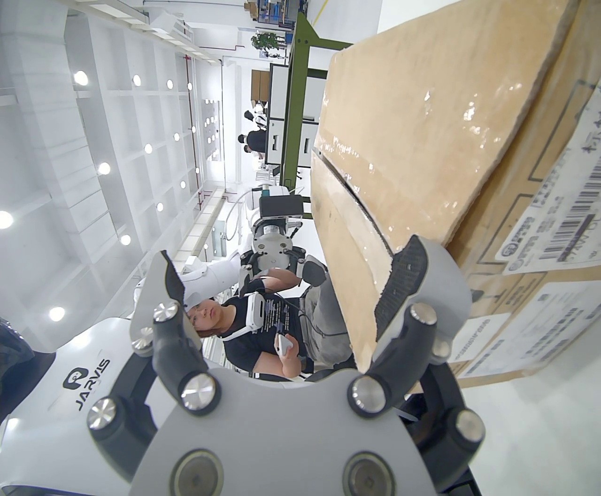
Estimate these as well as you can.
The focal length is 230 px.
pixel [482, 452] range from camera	21.7 centimeters
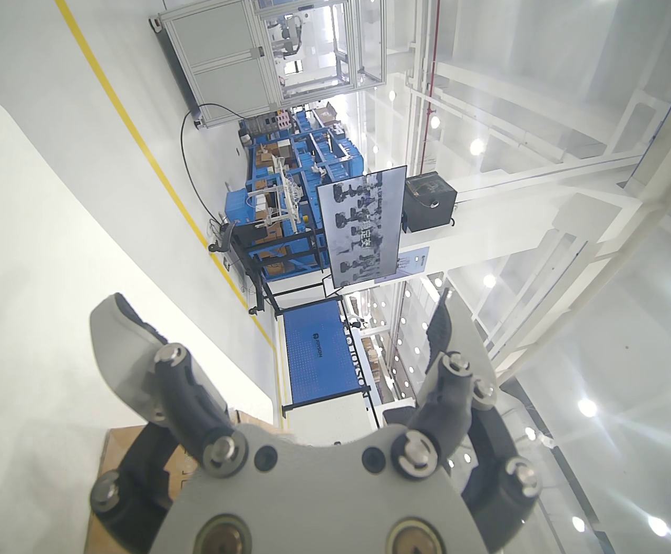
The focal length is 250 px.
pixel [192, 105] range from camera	237.9 centimeters
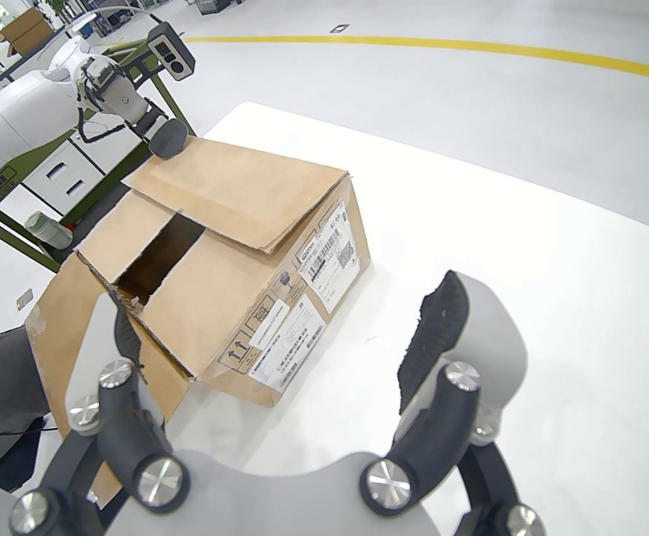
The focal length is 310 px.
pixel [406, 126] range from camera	148.5 centimeters
